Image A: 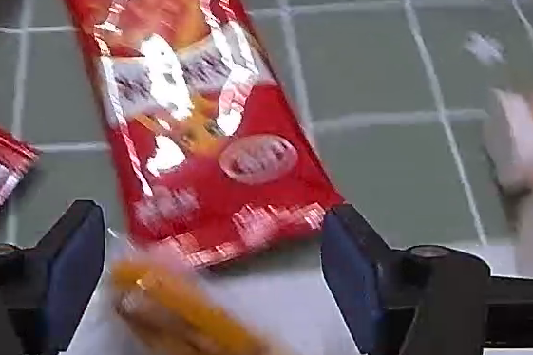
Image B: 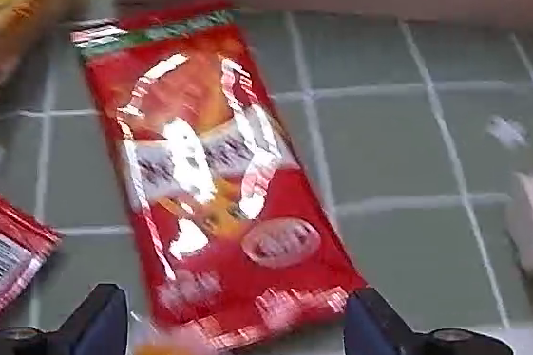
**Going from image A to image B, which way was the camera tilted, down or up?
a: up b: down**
a

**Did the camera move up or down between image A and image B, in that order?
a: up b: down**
a

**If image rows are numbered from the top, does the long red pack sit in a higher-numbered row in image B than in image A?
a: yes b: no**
a

